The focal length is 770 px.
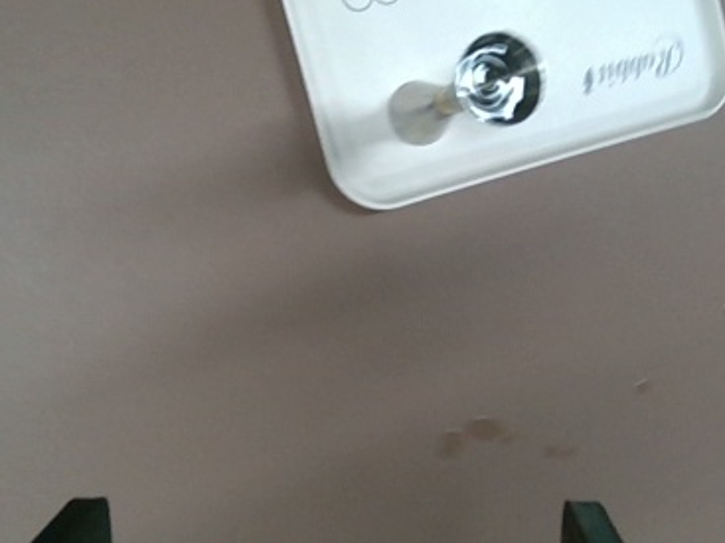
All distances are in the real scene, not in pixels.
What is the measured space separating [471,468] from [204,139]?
0.882 ft

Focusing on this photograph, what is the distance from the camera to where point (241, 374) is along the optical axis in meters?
0.46

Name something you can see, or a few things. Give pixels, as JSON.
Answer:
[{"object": "small round glass vessel", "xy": [498, 79]}]

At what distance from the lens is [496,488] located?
0.51m

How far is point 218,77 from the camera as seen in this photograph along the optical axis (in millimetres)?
446

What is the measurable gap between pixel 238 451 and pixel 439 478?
0.13 metres

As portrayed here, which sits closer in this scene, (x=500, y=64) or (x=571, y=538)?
(x=571, y=538)

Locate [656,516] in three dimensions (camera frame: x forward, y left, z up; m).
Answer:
(0.546, -0.212, -0.176)

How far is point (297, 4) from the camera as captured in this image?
455 millimetres

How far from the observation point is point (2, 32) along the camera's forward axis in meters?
0.41

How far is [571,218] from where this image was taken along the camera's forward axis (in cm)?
51.7

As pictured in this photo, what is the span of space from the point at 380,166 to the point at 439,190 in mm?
42

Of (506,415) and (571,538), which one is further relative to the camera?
(506,415)

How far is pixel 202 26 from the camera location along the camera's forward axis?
442mm

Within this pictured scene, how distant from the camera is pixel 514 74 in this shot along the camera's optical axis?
37.2 cm

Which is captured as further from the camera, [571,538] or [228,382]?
[228,382]

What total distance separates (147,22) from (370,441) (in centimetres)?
28.2

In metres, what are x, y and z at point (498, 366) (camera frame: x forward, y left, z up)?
(0.505, -0.090, -0.063)
